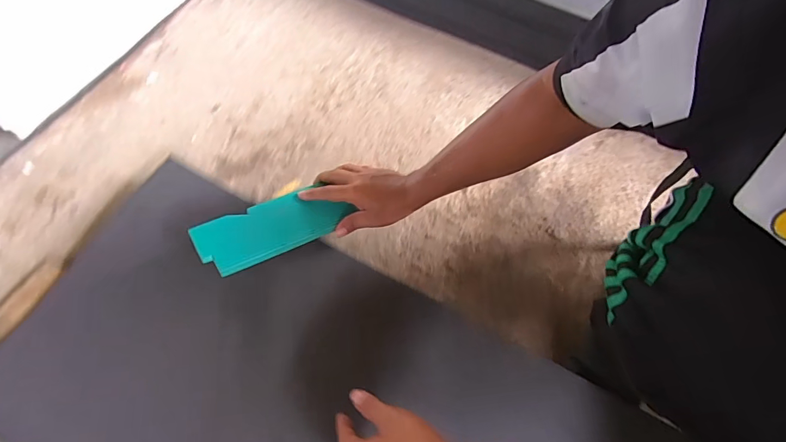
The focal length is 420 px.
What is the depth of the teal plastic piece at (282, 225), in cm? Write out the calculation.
Endpoints: (203, 264), (352, 204)
Real size: about 22.6 cm
Apparent size = sqrt((352 - 203)^2 + (264 - 204)^2) = 161 px
Depth = focal length * real size / apparent size = 420 * 22.6 / 161 = 59.0 cm
